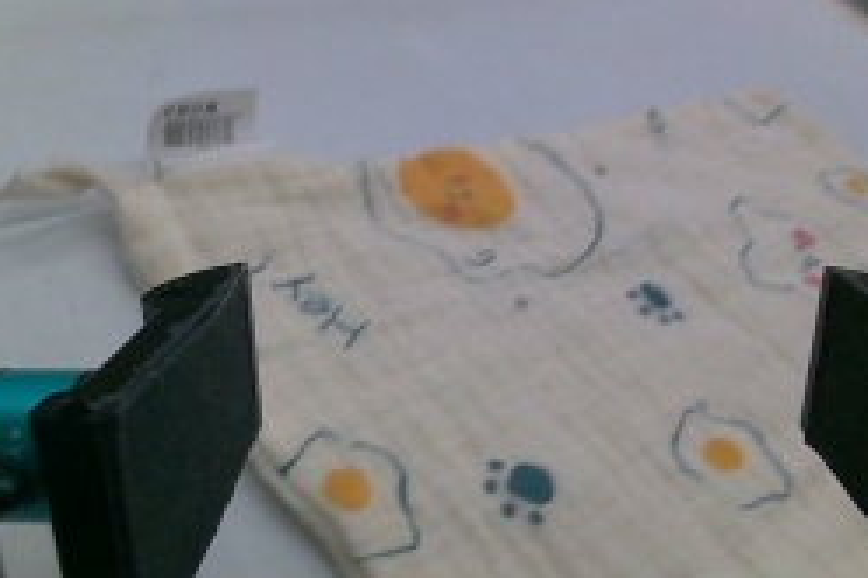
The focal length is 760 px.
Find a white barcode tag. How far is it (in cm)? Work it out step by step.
Pixel: (204, 124)
Edges: (149, 143), (255, 105)
Span in pixels = √((255 − 149)² + (143 − 105)²) = 113 px
Physical span ≈ 3.2 cm
Depth = focal length × physical span / span in pixels = 760 × 3.2 / 113 = 21.5 cm
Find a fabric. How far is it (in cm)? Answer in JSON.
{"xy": [537, 299], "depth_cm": 21.1}
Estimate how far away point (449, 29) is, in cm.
31.0
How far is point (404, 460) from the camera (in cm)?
16.3
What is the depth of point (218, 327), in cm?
8.6
